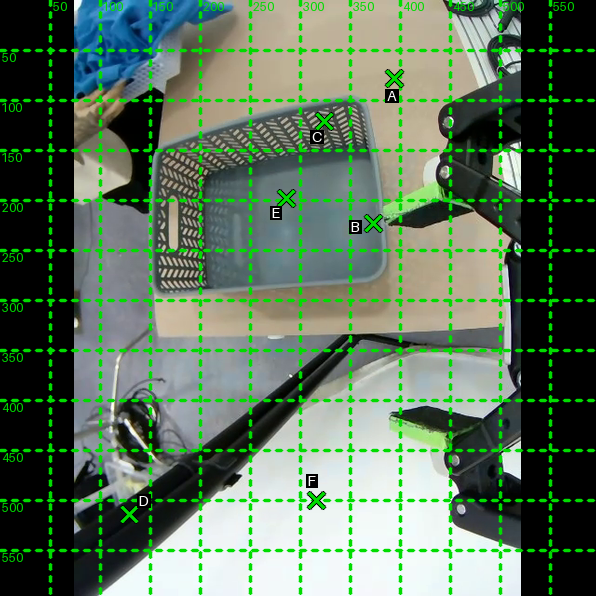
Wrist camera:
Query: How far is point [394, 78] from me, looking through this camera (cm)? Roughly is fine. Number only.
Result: 45
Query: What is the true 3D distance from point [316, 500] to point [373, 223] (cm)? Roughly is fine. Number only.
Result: 50
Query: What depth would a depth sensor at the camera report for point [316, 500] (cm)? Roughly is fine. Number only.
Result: 56
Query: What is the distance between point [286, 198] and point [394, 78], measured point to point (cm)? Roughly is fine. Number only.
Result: 27
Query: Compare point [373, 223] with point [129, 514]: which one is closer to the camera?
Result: point [129, 514]
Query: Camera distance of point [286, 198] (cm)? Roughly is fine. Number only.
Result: 50
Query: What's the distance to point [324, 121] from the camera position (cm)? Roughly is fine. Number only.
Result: 40
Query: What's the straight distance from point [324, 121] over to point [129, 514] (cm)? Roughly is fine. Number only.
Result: 47
